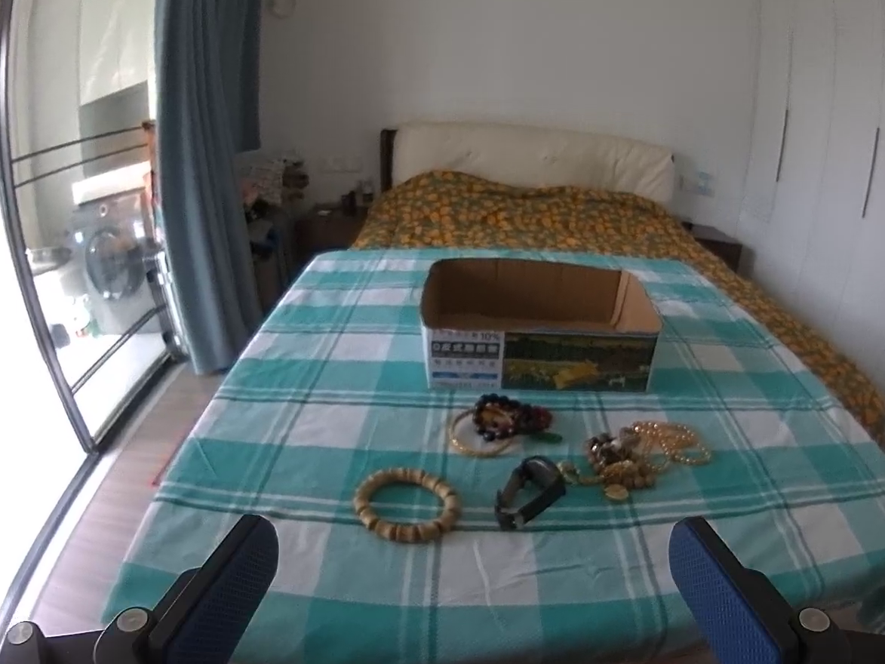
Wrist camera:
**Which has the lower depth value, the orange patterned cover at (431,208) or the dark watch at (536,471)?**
the dark watch

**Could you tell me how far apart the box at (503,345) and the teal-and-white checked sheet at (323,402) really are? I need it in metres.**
0.217m

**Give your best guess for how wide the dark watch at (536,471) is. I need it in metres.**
0.068m

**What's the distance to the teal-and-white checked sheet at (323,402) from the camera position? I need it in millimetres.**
519mm

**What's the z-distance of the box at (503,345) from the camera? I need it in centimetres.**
51.8cm

